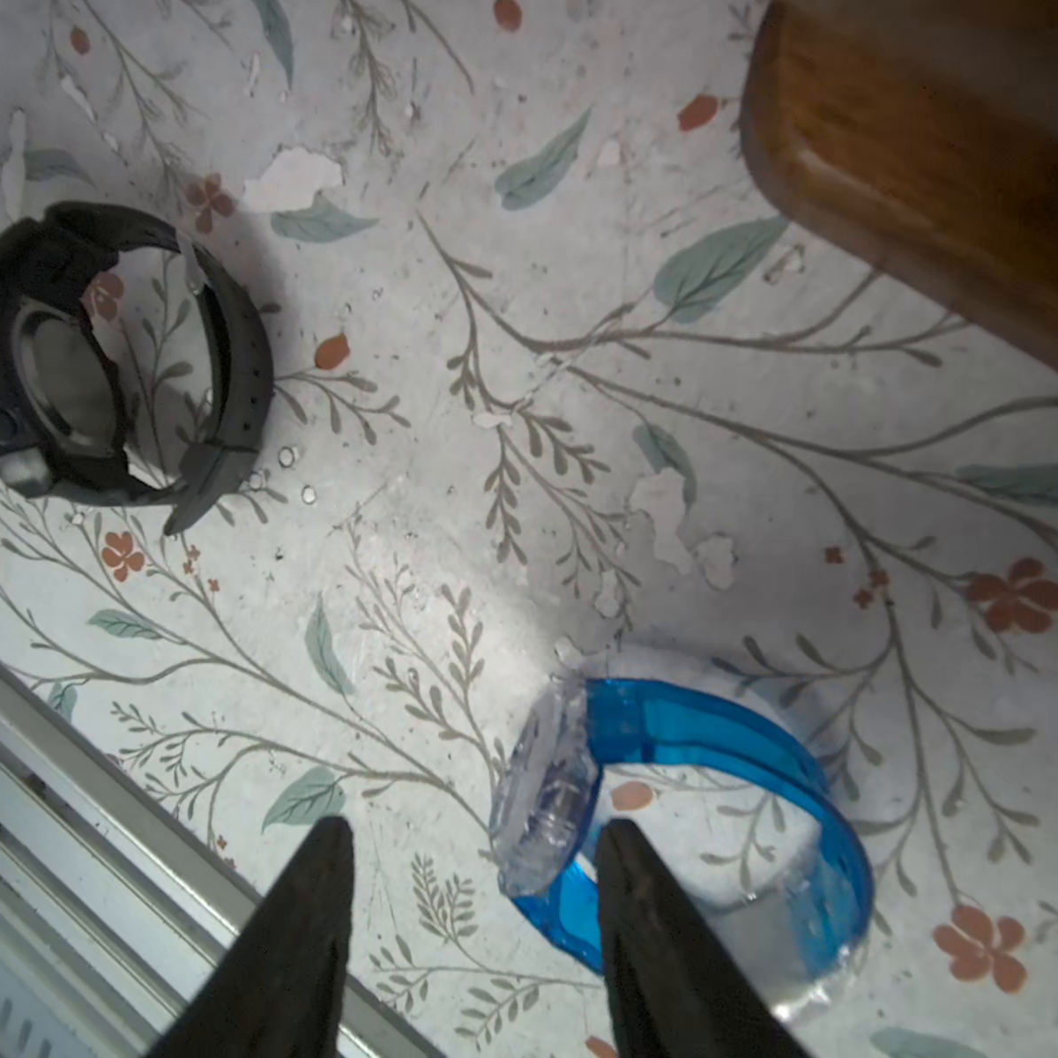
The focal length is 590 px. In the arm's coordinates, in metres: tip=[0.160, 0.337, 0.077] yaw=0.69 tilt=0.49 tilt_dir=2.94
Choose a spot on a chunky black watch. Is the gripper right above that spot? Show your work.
Chunky black watch: pixel (26, 376)
Where the gripper would land: (554, 706)
Error right in the picture ≈ -0.120 m
Error up in the picture ≈ 0.077 m
Picture right, in the arm's axes = (cos(yaw), sin(yaw)) = (cos(0.69), sin(0.69)) = (0.771, 0.637)
Picture up, in the arm's axes = (-sin(yaw), cos(yaw)) = (-0.637, 0.771)
Move = error right · picture right + error up · picture up = -0.120 · (0.771, 0.637) + 0.077 · (-0.637, 0.771) = (-0.142, -0.017) m
Target = tip + move = (0.160, 0.337) + (-0.142, -0.017) = (0.018, 0.320) m
Length of the move = √((-0.142)² + (-0.017)²) = 0.143 m
Lined up (within 0.02 m)? 0.143 ≥ 0.02, so no
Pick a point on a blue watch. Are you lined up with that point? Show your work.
Blue watch: pixel (795, 931)
Where the gripper would land: (554, 706)
Error right in the picture ≈ 0.056 m
Error up in the picture ≈ -0.037 m
Picture right, in the arm's axes = (cos(yaw), sin(yaw)) = (cos(0.69), sin(0.69)) = (0.771, 0.637)
Picture up, in the arm's axes = (-sin(yaw), cos(yaw)) = (-0.637, 0.771)
Move = error right · picture right + error up · picture up = 0.056 · (0.771, 0.637) + (-0.037) · (-0.637, 0.771) = (0.067, 0.007) m
Target = tip + move = (0.160, 0.337) + (0.067, 0.007) = (0.227, 0.344) m
Length of the move = √(0.067² + 0.007²) = 0.067 m
Lined up (within 0.02 m)? 0.067 ≥ 0.02, so no
